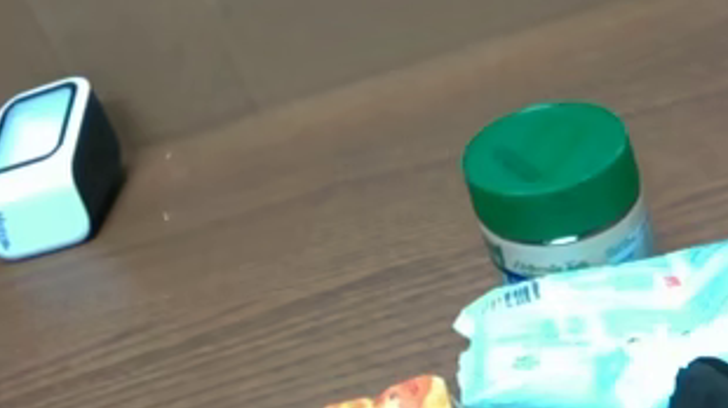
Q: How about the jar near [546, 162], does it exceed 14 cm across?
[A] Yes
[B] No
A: B
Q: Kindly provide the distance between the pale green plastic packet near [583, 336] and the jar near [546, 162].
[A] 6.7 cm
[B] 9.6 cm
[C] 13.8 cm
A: A
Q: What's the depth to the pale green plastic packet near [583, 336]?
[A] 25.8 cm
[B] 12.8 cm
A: A
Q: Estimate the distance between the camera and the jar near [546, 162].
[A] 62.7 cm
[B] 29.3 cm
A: B
